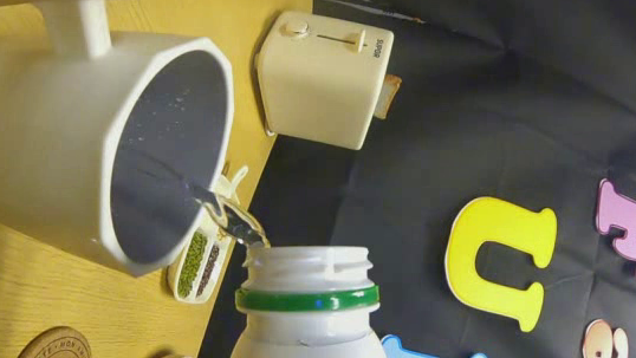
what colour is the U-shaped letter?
Yellow
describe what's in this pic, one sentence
A white vessel with a dark interior is pouring clear liquid towards a white bottle, with a toaster, a wooden surface, a black sheet and colourful letter shapes around them.
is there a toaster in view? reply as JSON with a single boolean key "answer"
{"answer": true}
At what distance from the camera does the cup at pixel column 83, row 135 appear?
7.5 centimetres
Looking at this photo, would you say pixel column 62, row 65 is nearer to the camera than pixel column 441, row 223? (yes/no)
Yes
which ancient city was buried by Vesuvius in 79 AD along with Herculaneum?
Pompeii
